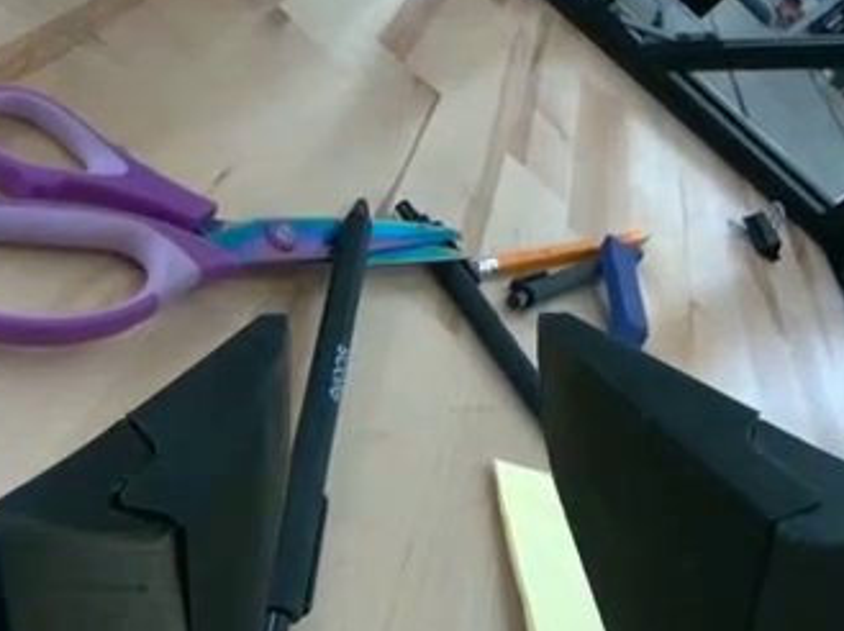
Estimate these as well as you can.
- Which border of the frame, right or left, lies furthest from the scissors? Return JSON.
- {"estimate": "right"}
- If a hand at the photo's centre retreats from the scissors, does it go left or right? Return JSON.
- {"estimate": "right"}
